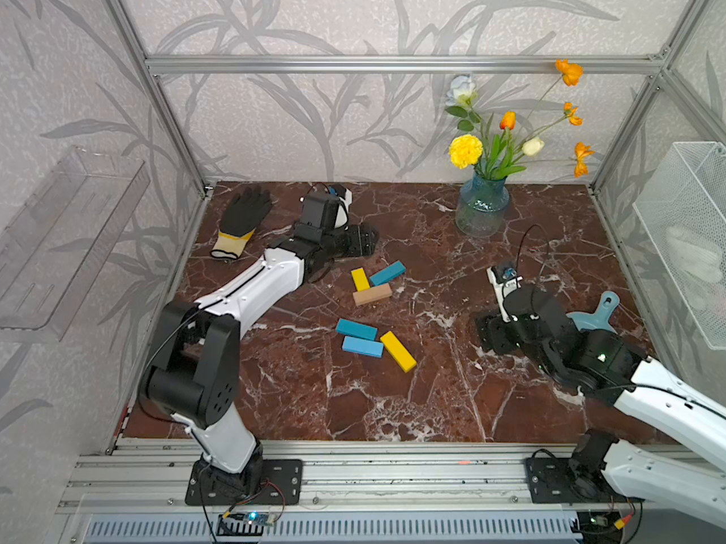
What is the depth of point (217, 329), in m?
0.465
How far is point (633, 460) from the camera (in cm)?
61.2
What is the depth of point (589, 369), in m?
0.507
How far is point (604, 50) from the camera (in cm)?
96.1
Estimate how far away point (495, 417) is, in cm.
82.6
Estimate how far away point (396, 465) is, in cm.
78.2
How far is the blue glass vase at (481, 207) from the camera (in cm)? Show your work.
Endpoints: (459, 202), (503, 212)
Real size ≈ 11.2 cm
Apparent size = sqrt((503 - 459)^2 + (212 - 202)^2) = 45 px
Focal length ≈ 420 px
Distance from the camera = focal length * real size / apparent size = 420 * 11.2 / 45 = 104.5 cm
